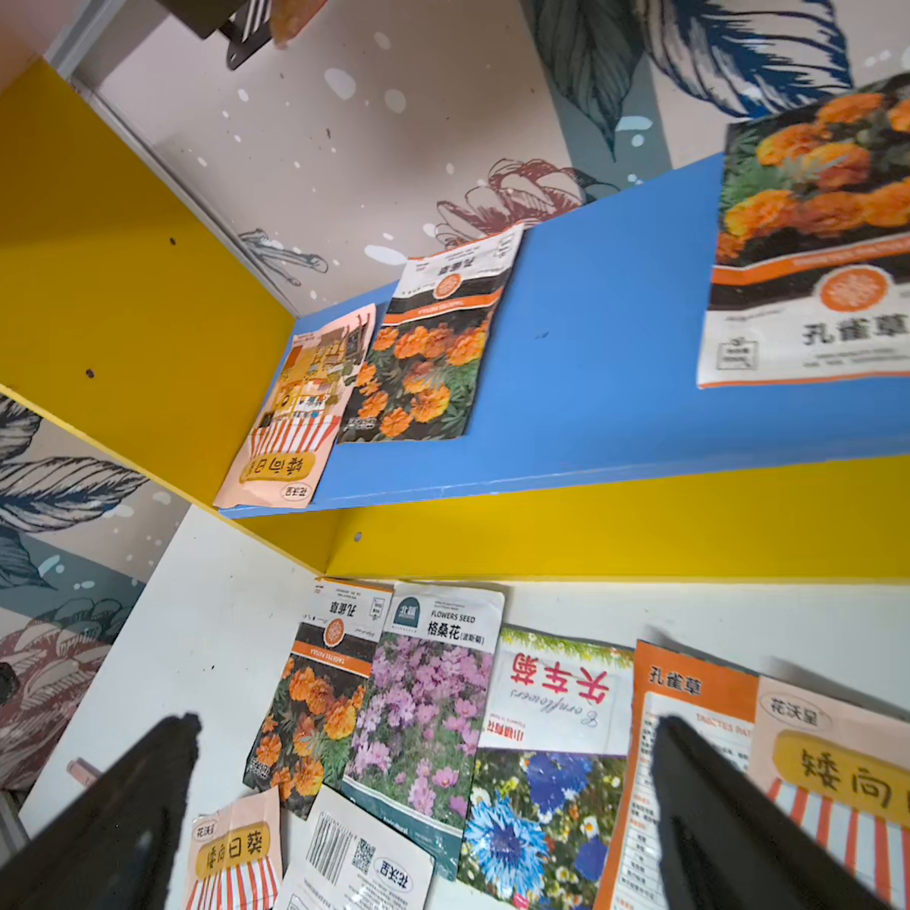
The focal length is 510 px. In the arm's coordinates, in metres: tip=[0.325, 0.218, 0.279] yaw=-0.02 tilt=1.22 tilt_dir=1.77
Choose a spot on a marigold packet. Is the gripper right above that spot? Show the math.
Marigold packet: at (299, 753)
Going straight down, the gripper lands at: (669, 852)
Offset right in the image ~ -0.274 m
Offset up in the image ~ 0.069 m
Image right, in the arm's axes = (cos(yaw), sin(yaw)) = (cos(-0.02), sin(-0.02)) = (1.000, -0.020)
Image up, in the arm's axes = (-sin(yaw), cos(yaw)) = (0.020, 1.000)
Move = offset right * image right + offset up * image up = -0.274 * (1.000, -0.020) + 0.069 * (0.020, 1.000) = (-0.273, 0.074) m
Target = tip + move = (0.325, 0.218) + (-0.273, 0.074) = (0.052, 0.292) m
Length of the move = sqrt((-0.273)**2 + 0.074**2) = 0.283 m
Lined up (within 0.02 m)? 0.283 >= 0.02, so no
